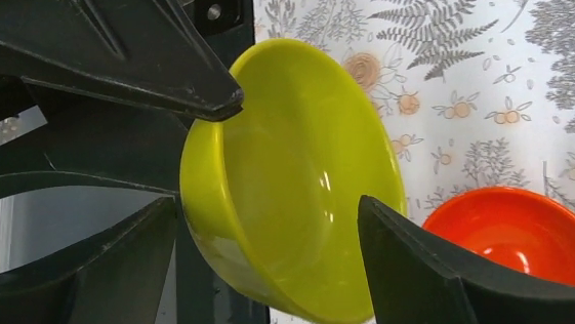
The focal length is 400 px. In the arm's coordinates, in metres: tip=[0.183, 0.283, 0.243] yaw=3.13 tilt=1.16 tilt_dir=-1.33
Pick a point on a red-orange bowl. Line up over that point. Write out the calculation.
Red-orange bowl: pixel (514, 227)
Going straight down, the gripper lands at: (266, 205)
Offset right in the image ≈ 0.082 m
Offset up in the image ≈ -0.003 m
Image right, in the arm's axes = (cos(yaw), sin(yaw)) = (cos(3.13), sin(3.13)) = (-1.000, 0.012)
Image up, in the arm's axes = (-sin(yaw), cos(yaw)) = (-0.012, -1.000)
Move = offset right × image right + offset up × image up = 0.082 × (-1.000, 0.012) + (-0.003) × (-0.012, -1.000) = (-0.082, 0.004) m
Goal = tip + move = (0.183, 0.283) + (-0.082, 0.004) = (0.101, 0.287) m
Length of the move = √((-0.082)² + 0.004²) = 0.082 m
Lined up to begin with (within 0.02 m)? 0.082 ≥ 0.02, so no
